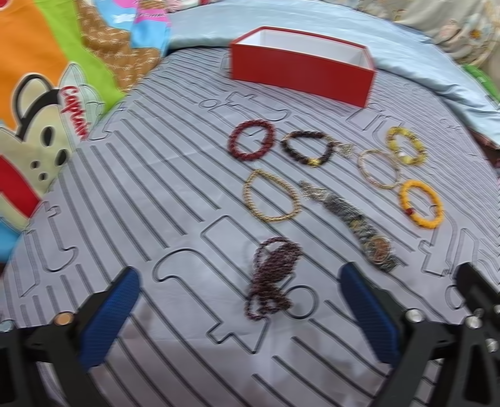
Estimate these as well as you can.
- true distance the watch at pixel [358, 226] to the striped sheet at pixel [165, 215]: 0.170 m.
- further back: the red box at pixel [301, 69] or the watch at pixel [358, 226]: The red box.
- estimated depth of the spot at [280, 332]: 0.149 m.
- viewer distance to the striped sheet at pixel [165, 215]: 0.204 m.
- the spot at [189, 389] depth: 0.119 m.
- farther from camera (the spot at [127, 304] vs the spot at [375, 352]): The spot at [127, 304].
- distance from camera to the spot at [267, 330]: 0.150 m.
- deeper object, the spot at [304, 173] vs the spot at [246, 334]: The spot at [304, 173].
